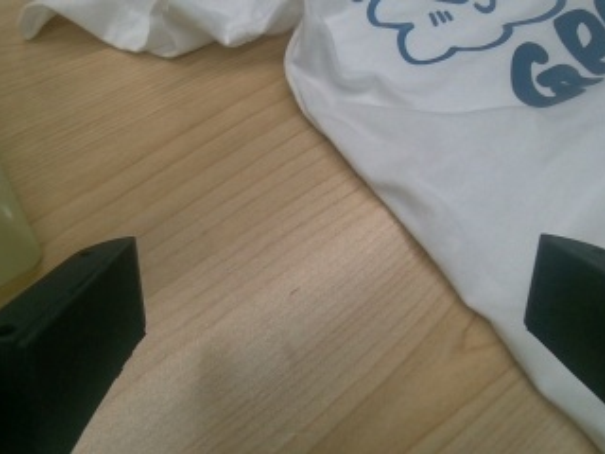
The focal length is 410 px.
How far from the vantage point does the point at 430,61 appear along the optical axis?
0.638ft

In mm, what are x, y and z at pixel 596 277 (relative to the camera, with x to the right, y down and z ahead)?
(53, 9, 74)

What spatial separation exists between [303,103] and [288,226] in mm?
60

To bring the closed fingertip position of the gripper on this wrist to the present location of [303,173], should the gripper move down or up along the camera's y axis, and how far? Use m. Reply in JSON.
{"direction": "up", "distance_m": 0.029}

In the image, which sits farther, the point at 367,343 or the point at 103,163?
the point at 103,163

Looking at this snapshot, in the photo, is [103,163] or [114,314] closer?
[114,314]

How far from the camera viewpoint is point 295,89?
0.601 feet

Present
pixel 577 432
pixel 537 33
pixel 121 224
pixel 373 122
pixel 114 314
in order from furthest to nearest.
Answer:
1. pixel 537 33
2. pixel 373 122
3. pixel 121 224
4. pixel 577 432
5. pixel 114 314

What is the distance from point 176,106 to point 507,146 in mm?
143

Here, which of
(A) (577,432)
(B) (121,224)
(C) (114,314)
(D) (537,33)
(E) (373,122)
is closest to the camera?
(C) (114,314)

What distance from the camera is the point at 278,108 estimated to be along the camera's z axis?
0.593 ft

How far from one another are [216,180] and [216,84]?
52 mm

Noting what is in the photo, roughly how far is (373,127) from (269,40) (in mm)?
71

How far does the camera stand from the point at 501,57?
19.4 centimetres

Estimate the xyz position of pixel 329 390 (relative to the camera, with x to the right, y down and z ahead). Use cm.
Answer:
(0.9, 5.3, 13.2)

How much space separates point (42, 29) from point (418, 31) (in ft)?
0.615

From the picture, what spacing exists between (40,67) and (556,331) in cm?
22.5

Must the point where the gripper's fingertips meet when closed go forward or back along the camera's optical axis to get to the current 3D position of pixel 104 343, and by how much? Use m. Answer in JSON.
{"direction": "back", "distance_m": 0.042}

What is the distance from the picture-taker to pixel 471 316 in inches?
5.65

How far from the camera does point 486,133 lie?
176 millimetres

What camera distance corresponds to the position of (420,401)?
0.431ft

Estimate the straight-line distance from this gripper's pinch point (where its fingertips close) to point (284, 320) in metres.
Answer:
0.039

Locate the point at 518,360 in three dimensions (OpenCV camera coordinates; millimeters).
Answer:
(72, 44, 137)

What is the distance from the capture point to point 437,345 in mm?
139

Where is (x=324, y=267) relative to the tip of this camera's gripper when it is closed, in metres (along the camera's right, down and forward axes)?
(0.001, 0.007, 0.036)

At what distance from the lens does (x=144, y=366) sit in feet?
0.437

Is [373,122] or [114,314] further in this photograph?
[373,122]
